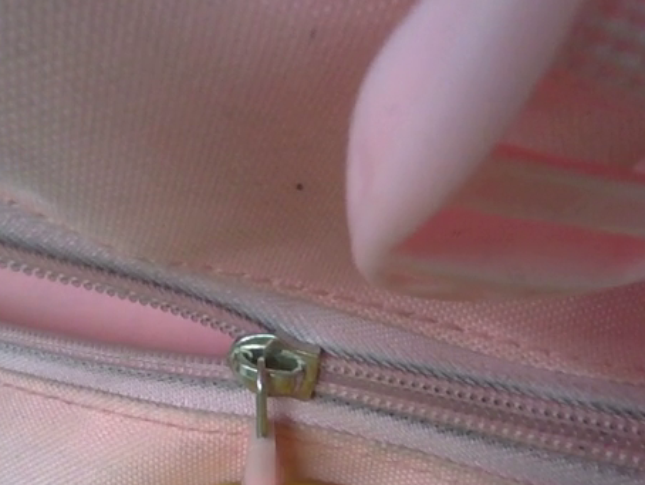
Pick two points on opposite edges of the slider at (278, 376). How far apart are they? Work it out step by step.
True size ≈ 1.2 cm
Edges: (248, 388), (321, 360)
Size in the image = √((321 - 248)² + (388 - 360)²) = 78 px
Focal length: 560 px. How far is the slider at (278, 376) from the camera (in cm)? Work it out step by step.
Distance from the camera = focal length · true size / size in the image = 560 · 1.2 / 78 = 8.6 cm
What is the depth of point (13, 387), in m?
0.104
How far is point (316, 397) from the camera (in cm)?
8.9
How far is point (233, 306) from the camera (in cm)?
9.1
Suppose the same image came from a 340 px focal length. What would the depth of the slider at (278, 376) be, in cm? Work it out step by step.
Distance from the camera = focal length · true size / size in the image = 340 · 1.2 / 78 = 5.2 cm
